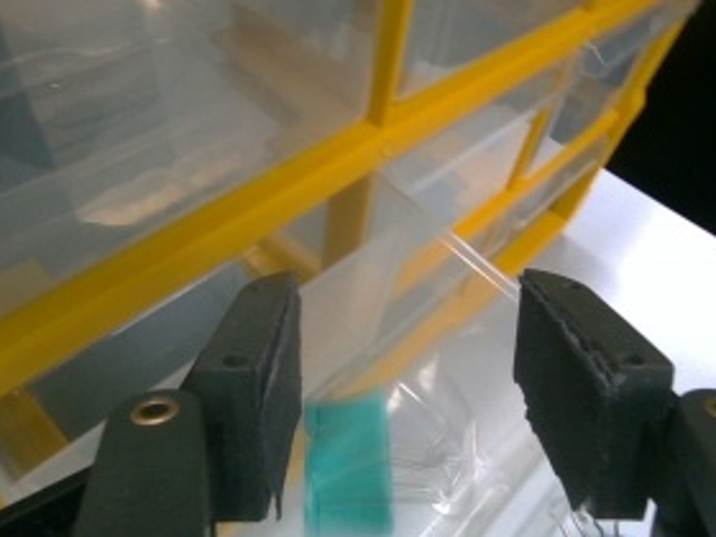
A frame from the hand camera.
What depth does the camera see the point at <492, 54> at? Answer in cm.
18.4 centimetres
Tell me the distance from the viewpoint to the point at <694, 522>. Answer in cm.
6.4 centimetres
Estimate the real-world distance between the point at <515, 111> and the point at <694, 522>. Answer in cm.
16.3 centimetres
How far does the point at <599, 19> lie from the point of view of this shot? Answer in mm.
218 millimetres
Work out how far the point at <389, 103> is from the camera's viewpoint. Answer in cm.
14.9 centimetres
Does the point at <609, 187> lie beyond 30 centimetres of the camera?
yes
